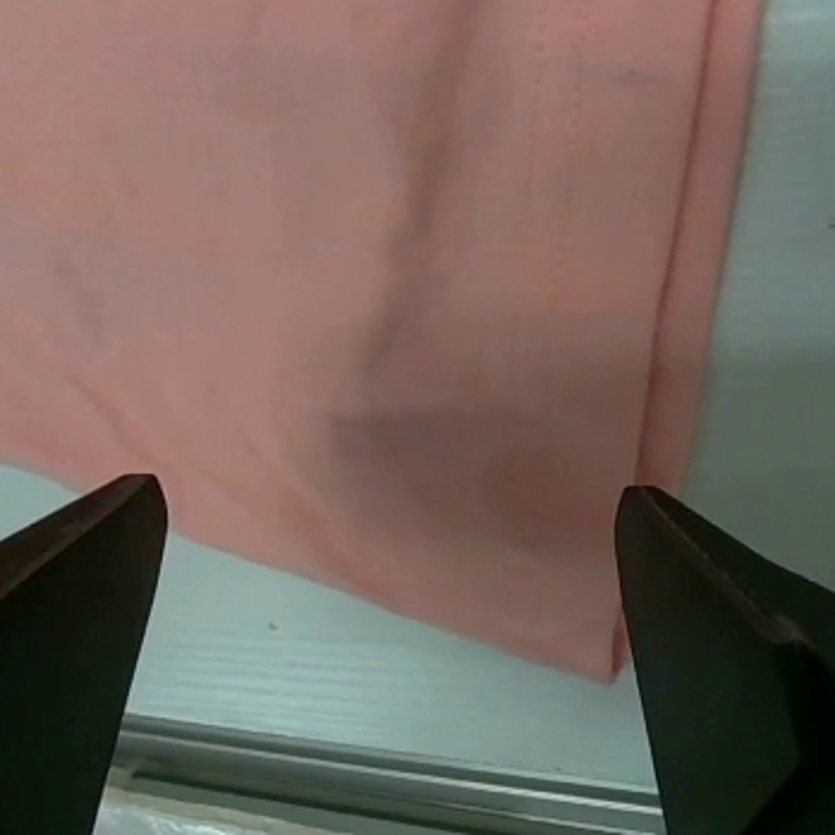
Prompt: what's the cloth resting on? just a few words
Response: a pale, whitish surface

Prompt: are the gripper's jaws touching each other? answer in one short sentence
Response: no, the jaws are apart.

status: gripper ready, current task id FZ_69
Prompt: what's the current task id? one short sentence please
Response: the current task id is FZ_69.

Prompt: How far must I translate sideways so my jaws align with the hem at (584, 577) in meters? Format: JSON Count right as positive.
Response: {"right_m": 0.039}

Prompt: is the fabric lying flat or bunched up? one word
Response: flat

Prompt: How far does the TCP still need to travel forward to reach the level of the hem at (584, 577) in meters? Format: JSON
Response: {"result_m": 0.014}

